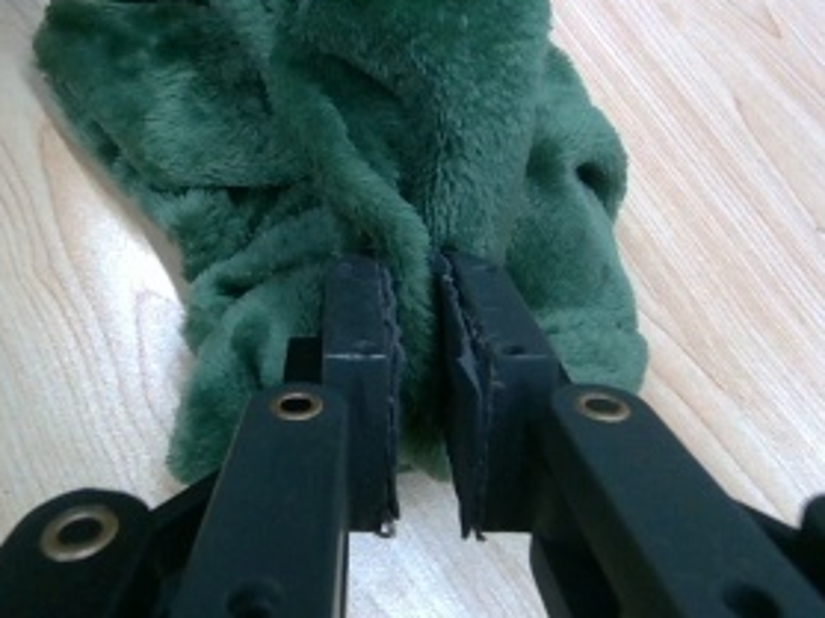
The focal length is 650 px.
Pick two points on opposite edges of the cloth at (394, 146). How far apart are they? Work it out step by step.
Physical size ≈ 11.0 cm
Endpoints: (157, 221), (583, 87)
Size in the image = √((583 - 157)² + (221 - 87)²) = 447 px
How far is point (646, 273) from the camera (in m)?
0.202
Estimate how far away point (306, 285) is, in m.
0.123
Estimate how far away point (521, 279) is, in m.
0.127
